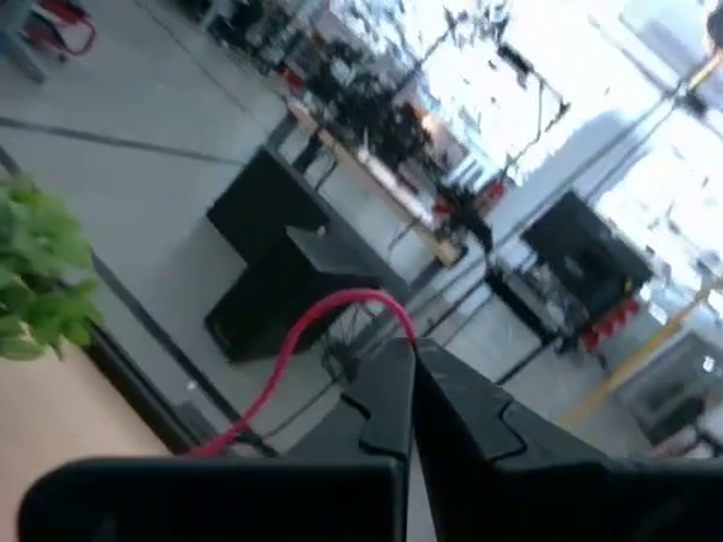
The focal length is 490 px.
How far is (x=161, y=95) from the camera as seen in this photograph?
3699 mm

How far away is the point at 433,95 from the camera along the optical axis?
10.992 ft

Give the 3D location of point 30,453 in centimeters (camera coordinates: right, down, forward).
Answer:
(-23.6, 13.1, 34.3)

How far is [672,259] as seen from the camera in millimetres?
3321

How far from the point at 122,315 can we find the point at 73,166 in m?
0.892

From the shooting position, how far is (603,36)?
3.175 m

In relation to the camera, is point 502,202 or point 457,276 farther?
point 502,202

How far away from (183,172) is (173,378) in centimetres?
170.0

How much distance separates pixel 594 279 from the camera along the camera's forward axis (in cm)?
242.6

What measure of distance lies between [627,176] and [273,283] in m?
2.702

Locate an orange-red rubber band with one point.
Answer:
(315, 310)

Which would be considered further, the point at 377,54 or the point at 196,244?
the point at 377,54

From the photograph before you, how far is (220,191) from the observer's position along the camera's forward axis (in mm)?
3212

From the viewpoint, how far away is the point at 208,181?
10.436ft

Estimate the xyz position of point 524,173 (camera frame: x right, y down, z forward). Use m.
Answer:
(1.115, -0.662, 3.327)

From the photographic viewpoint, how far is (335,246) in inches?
88.08

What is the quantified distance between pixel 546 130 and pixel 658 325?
1.559m

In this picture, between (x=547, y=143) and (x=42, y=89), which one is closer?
(x=42, y=89)
